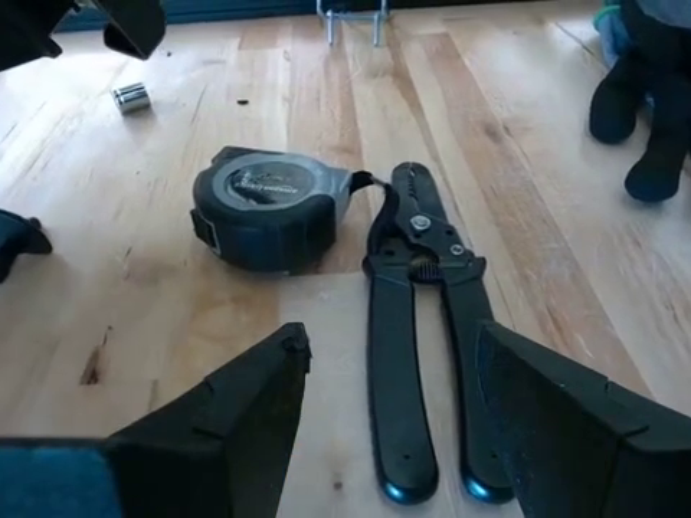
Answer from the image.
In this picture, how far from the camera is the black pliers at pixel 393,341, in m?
Roughly 0.169 m.
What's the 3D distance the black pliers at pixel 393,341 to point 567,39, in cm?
Approximately 32.9 cm.
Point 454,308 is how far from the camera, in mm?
About 178 mm.
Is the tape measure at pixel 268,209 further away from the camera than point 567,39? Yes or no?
no
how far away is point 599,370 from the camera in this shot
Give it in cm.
16.7 cm, roughly.
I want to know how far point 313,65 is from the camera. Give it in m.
Point 313,65 sits about 0.355 m away.
